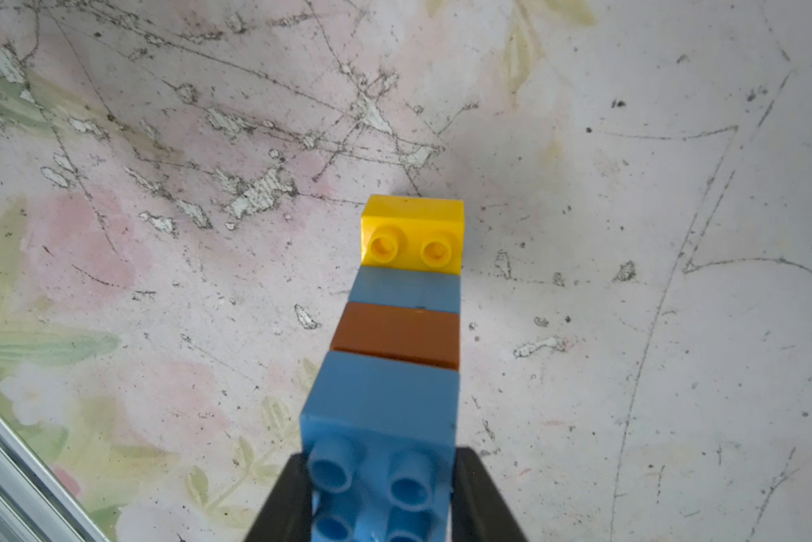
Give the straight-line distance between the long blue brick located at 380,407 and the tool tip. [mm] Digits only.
17
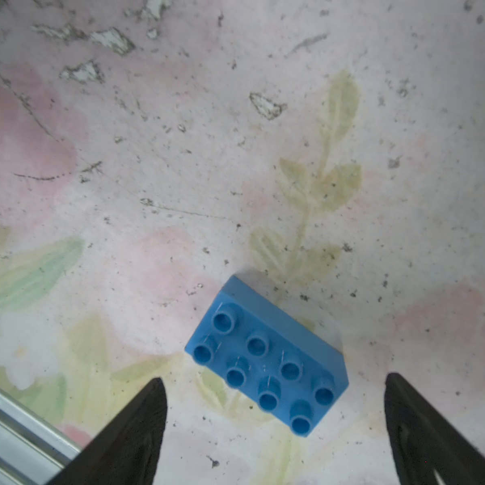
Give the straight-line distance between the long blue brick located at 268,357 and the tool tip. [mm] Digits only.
17
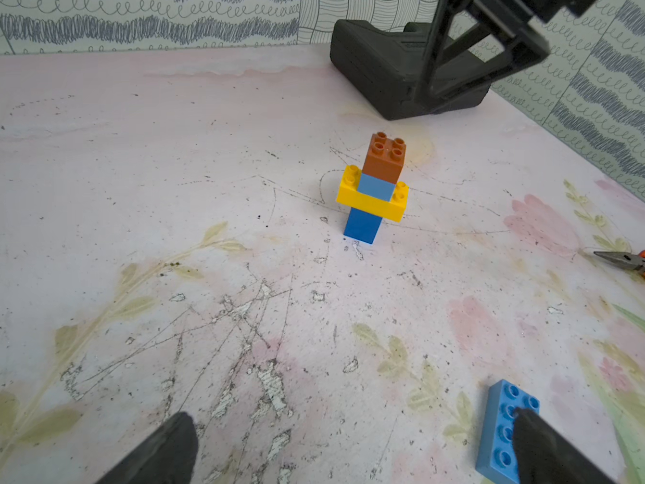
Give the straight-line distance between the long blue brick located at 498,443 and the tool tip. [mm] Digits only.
184
